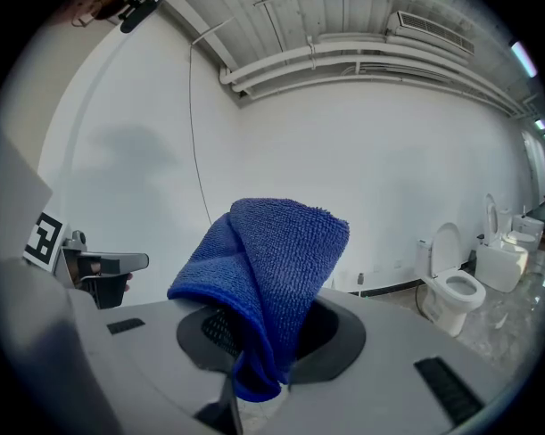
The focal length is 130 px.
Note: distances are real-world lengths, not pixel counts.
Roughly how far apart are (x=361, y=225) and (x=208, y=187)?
143.4 cm

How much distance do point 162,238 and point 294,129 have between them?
5.029ft

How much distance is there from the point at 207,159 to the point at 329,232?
1048 millimetres

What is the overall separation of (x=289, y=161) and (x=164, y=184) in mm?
1168

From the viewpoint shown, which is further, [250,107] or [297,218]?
[250,107]

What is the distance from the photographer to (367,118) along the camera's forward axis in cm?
109.3

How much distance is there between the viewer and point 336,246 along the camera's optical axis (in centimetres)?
7.8

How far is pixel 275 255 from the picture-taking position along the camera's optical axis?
0.079 m

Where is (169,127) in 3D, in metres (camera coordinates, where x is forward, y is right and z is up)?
(0.559, -0.575, 0.497)

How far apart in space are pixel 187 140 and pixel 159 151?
9.60 inches

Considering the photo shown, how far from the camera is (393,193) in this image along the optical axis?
1.102 metres

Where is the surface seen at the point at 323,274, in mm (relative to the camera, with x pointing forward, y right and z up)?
(72, 30, -34)

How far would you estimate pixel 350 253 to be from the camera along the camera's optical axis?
1.285 meters

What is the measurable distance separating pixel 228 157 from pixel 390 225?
1.771 meters

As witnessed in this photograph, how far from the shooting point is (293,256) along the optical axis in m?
0.077

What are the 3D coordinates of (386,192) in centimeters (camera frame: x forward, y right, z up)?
(112.5, 117.3, 25.4)

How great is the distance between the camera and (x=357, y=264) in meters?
1.270

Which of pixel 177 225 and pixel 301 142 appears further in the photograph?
pixel 301 142

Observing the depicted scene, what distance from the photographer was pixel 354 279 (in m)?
1.287

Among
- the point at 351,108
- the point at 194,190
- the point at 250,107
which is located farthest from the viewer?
the point at 250,107

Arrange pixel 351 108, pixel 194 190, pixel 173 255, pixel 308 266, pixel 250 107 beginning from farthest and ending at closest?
pixel 250 107 > pixel 351 108 > pixel 194 190 > pixel 173 255 > pixel 308 266

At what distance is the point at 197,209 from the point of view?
0.763m

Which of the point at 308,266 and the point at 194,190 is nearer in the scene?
the point at 308,266
